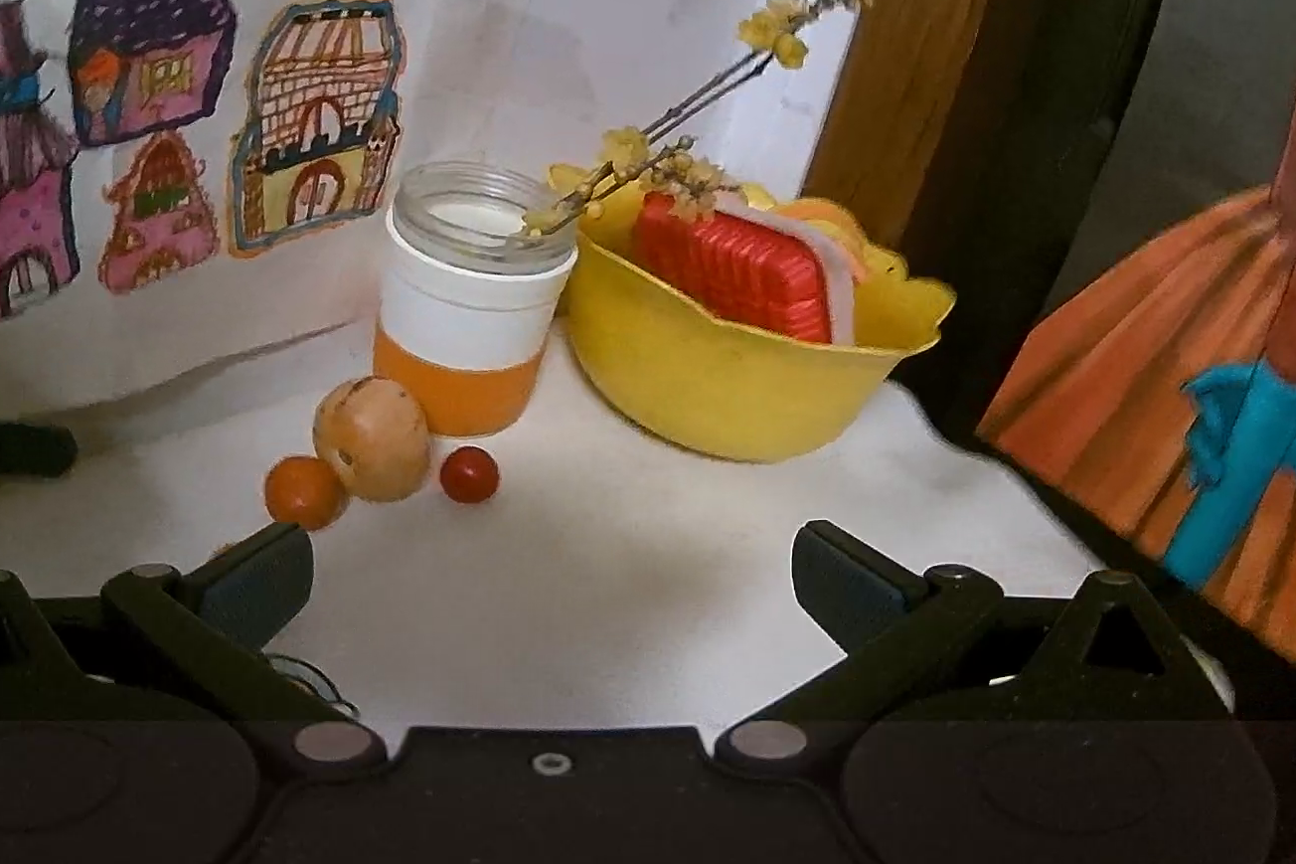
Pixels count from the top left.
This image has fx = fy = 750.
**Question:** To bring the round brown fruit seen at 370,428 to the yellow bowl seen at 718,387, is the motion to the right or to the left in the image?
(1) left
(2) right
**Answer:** (2) right

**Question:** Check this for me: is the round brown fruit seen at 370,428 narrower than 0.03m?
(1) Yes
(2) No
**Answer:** (2) No

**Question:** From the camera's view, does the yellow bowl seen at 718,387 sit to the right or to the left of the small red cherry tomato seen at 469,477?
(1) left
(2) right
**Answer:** (2) right

